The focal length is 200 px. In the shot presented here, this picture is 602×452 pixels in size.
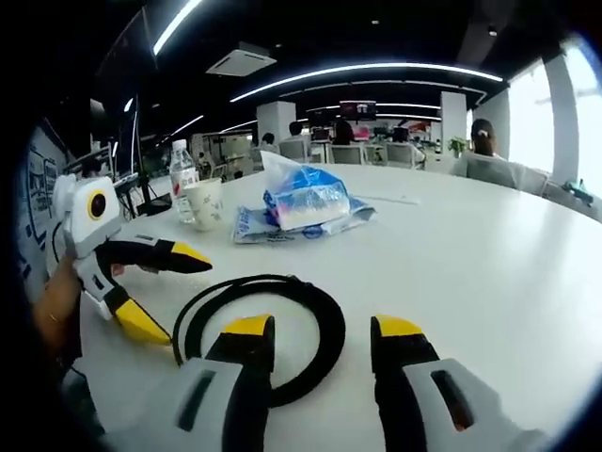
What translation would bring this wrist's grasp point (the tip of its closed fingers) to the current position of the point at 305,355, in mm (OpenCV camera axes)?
(-20, 32, -9)

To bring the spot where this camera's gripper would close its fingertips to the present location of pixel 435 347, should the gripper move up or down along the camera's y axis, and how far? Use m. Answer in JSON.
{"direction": "down", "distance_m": 0.032}

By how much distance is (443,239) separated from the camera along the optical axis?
25.0 cm

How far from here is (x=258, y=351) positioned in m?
0.070

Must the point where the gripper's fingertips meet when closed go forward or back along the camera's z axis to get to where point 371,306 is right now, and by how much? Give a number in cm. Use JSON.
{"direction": "forward", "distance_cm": 3.0}

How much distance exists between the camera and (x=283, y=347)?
0.409 ft

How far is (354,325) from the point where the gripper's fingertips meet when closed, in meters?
0.029

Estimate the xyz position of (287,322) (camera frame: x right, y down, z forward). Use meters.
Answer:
(-0.025, 0.075, 0.147)

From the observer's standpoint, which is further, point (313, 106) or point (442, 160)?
point (313, 106)

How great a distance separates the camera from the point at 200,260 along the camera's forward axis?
177 mm

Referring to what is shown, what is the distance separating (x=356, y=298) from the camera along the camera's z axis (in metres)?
0.168

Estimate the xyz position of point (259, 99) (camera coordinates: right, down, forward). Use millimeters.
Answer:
(-1599, -3532, 4390)

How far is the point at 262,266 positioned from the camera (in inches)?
8.68

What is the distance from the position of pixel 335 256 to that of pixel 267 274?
8.3cm

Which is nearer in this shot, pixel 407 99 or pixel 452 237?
pixel 452 237

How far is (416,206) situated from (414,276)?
0.788ft

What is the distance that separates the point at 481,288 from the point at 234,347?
0.223 m

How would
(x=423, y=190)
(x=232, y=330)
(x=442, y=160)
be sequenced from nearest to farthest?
(x=232, y=330) → (x=423, y=190) → (x=442, y=160)

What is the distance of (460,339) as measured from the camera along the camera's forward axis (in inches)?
4.23

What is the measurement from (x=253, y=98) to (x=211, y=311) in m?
5.769

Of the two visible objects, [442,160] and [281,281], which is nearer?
[281,281]

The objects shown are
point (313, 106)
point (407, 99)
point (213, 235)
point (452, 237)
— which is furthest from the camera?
point (313, 106)

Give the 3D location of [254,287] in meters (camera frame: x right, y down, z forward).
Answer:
(-0.062, 0.057, 0.181)

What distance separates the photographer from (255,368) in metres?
0.062

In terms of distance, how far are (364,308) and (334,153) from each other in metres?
2.736

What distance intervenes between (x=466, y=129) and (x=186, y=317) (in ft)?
19.447

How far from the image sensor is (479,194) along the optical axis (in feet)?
1.576
